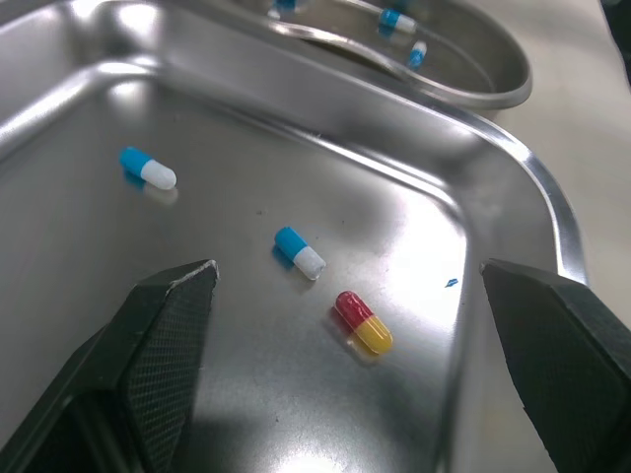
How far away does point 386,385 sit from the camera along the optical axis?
0.346ft

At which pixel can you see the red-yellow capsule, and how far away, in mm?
(363, 323), 111 mm

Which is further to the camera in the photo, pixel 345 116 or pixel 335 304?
pixel 345 116

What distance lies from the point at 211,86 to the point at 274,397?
0.407 feet

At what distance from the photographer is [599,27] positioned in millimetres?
323

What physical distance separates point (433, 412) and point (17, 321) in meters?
0.108

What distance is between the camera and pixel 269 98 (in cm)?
15.9

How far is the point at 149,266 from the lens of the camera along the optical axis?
110 millimetres

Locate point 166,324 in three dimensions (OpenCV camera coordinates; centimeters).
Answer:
(-2.7, 1.6, 7.0)

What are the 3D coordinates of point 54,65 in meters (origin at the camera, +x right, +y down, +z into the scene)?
(-0.093, -0.062, 0.137)

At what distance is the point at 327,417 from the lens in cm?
9.7

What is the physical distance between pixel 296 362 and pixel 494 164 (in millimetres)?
107

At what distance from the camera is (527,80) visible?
0.189 metres

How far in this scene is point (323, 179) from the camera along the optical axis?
147 millimetres

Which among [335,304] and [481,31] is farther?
[481,31]

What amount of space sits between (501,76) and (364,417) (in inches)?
7.61

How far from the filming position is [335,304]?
11.6cm

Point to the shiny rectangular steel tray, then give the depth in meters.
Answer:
(514,167), 0.143 meters

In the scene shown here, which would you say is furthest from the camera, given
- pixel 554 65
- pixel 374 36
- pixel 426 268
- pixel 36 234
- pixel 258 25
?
pixel 554 65
